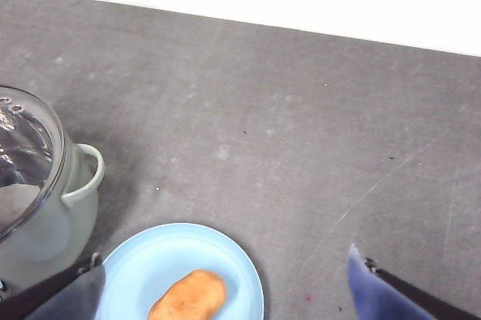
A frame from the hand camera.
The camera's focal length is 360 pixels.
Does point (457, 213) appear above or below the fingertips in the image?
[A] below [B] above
B
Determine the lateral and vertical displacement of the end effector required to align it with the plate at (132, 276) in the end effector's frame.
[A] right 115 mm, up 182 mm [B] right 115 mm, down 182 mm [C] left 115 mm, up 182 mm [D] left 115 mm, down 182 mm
D
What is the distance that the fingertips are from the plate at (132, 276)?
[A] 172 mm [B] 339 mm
B
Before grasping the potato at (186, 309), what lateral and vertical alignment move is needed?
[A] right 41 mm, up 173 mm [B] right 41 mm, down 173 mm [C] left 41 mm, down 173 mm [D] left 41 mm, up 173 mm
C
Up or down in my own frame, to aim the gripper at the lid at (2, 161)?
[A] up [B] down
B
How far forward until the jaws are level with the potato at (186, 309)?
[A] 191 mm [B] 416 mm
A
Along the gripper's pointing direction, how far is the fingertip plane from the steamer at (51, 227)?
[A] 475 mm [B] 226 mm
B
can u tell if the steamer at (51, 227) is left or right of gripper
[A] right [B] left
B
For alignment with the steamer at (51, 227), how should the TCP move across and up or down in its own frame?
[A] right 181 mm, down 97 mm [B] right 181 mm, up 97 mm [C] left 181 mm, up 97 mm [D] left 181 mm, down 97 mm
D
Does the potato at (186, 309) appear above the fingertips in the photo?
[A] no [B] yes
A
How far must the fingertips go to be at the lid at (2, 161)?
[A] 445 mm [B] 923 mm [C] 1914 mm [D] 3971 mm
A
